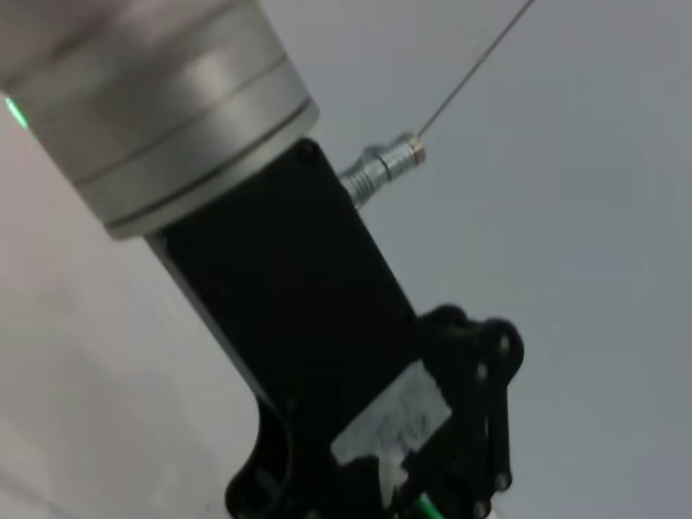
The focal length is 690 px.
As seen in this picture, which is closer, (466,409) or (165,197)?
(165,197)

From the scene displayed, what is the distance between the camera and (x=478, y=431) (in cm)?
11.9

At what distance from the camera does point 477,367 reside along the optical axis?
0.116 m

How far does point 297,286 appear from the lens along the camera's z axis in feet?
0.326

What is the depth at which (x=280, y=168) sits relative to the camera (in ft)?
0.310

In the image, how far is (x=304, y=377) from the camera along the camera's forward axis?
103 mm

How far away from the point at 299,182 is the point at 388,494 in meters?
0.054

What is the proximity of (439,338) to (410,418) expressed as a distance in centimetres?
1.4

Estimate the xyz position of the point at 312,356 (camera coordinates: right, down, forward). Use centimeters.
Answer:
(-0.5, 1.4, 10.3)

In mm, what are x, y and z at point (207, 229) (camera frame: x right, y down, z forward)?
(-18, -4, 92)

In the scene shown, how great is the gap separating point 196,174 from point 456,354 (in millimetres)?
53

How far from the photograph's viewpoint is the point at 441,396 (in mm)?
114

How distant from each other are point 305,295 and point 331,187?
0.016 meters

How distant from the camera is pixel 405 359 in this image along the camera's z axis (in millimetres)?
109

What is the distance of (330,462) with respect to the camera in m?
0.108

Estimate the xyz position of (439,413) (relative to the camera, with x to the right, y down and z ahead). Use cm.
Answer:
(1.5, 2.5, 11.5)

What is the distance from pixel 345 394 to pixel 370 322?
0.47 inches

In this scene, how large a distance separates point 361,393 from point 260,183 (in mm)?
37

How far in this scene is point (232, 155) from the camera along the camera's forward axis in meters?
0.086
